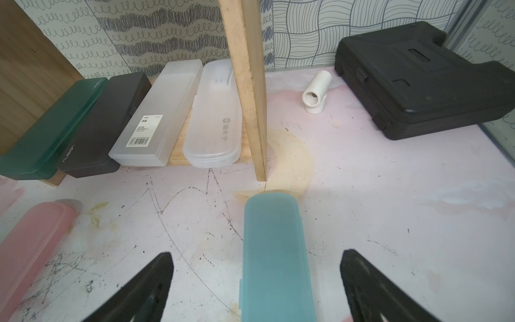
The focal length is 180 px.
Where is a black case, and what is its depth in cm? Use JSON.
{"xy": [106, 125], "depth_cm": 26.6}
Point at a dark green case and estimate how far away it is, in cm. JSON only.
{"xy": [53, 131], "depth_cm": 27.4}
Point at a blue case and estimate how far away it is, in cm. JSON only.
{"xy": [274, 251], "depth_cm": 21.4}
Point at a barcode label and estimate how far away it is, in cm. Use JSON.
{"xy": [155, 117], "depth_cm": 26.3}
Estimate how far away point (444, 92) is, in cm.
25.9
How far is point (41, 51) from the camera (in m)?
0.316
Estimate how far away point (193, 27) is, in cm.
42.9
